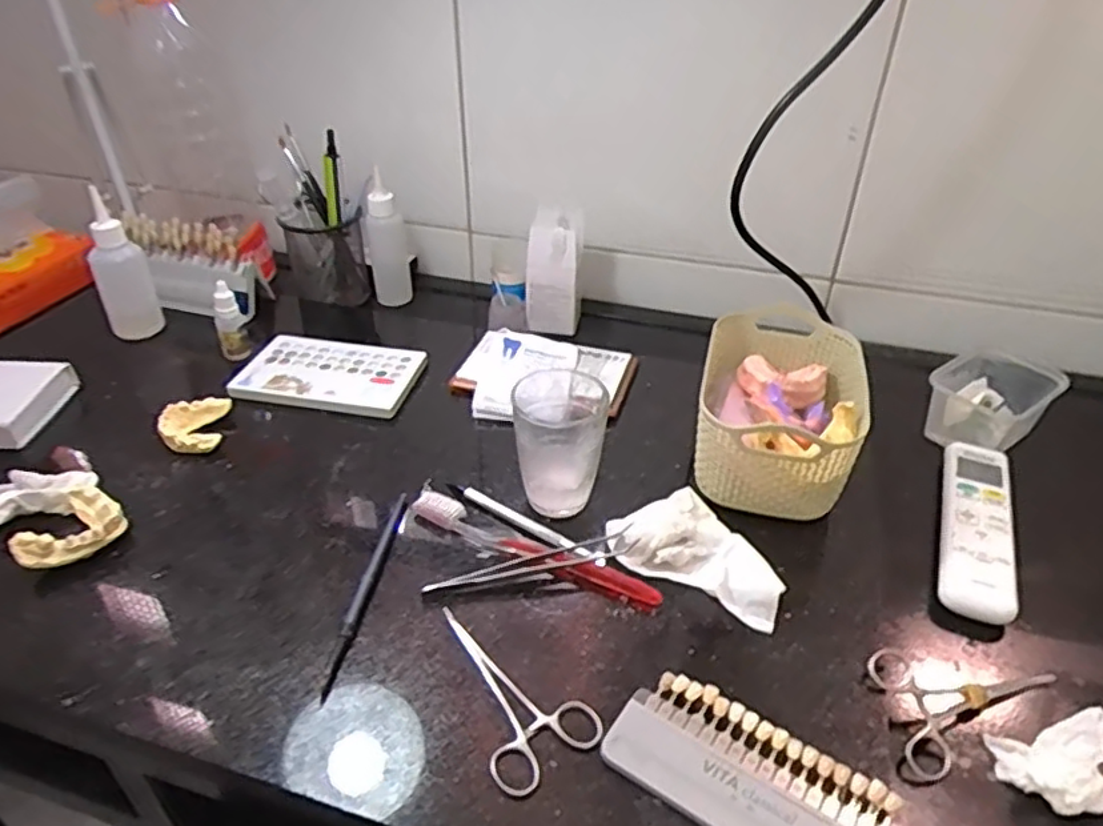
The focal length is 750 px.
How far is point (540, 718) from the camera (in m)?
0.433
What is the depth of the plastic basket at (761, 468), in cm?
58.6
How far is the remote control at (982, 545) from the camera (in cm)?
56.0
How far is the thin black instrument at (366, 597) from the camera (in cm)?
49.3
